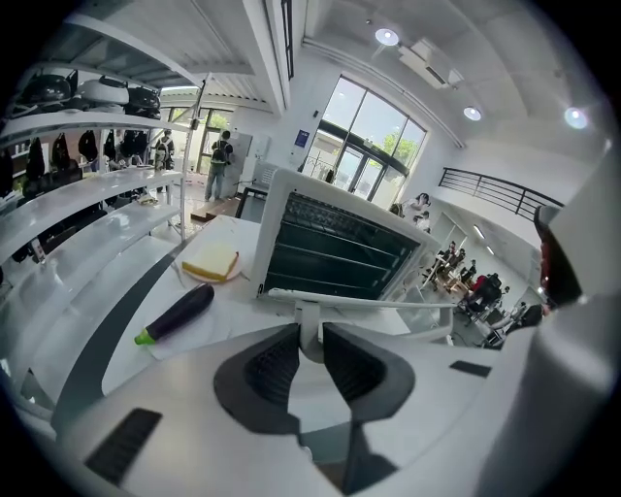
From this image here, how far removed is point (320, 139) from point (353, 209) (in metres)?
4.839

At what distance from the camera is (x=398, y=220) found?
0.243 meters

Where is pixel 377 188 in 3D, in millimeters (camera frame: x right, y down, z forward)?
(2406, -2189, 4669)

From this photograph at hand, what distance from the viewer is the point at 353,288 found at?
1.293ft

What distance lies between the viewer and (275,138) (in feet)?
11.497

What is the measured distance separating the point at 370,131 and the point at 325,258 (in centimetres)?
545.8

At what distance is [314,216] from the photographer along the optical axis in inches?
9.35

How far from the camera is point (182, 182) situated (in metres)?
1.093

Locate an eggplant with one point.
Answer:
(177,314)

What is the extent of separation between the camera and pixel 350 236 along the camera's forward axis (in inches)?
10.93

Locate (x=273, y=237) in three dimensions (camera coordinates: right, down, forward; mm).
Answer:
(-57, -21, 224)

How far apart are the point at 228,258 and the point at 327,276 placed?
0.249 metres

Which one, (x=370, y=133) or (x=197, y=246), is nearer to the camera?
(x=197, y=246)

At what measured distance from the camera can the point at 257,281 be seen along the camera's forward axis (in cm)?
26.7

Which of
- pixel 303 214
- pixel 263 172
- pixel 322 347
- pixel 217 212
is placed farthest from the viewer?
pixel 217 212

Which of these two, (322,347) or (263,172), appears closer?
(322,347)

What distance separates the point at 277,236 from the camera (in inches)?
9.82

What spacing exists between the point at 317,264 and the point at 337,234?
81mm
